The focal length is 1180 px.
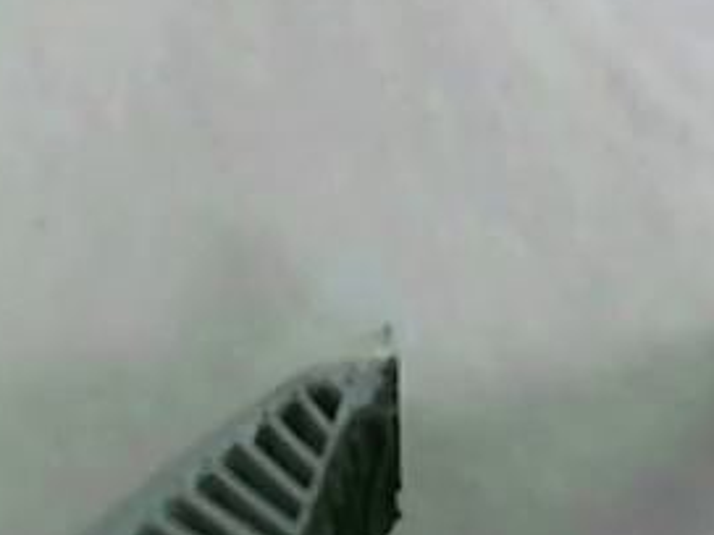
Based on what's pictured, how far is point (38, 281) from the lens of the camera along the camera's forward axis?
0.498 ft

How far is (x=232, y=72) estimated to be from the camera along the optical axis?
0.476 feet

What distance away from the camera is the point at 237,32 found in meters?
0.145

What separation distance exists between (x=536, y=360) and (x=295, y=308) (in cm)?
3.0

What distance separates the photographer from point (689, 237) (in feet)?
0.445

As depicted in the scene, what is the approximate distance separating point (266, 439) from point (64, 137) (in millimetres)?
55

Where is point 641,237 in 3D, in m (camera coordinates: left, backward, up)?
(-0.033, -0.137, 0.003)

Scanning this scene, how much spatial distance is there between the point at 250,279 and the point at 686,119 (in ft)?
0.183

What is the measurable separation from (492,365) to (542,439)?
1.0cm

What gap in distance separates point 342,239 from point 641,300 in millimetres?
36

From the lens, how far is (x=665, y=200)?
13.6 centimetres

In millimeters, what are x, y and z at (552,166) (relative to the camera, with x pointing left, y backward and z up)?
(-23, -138, 12)

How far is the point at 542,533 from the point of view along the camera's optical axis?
5.59 inches

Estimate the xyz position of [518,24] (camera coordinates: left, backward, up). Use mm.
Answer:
(-19, -138, 29)

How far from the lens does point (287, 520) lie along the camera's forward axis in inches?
4.19

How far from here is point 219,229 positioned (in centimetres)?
14.7

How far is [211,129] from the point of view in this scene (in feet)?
0.479

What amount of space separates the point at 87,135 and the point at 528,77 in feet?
0.180
